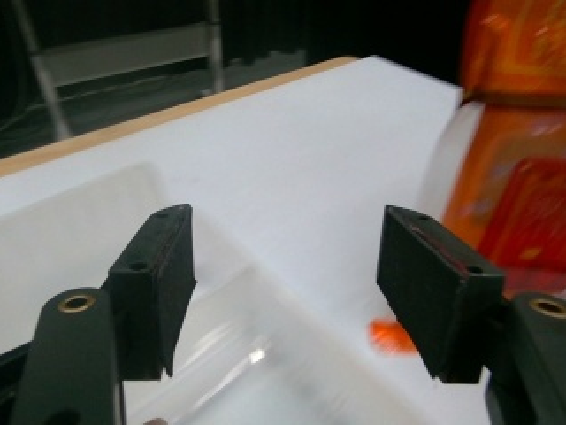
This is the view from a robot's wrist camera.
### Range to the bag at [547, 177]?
Maybe 194 millimetres.

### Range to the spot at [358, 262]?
Maybe 313 millimetres.

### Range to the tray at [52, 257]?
Maybe 224 millimetres.

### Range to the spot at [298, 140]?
Maybe 446 millimetres.

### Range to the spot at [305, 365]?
Maybe 231 millimetres.

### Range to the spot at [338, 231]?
Maybe 339 millimetres.

